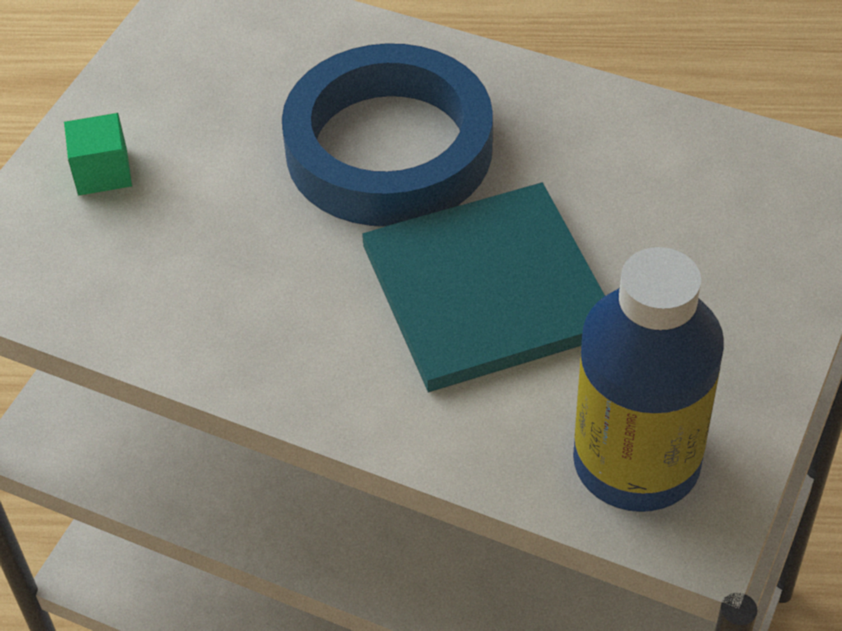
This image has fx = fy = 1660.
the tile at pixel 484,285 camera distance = 77.4cm
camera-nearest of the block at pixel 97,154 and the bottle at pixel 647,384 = The bottle
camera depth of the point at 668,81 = 150.6cm
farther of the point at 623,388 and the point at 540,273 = The point at 540,273
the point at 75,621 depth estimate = 102.1cm
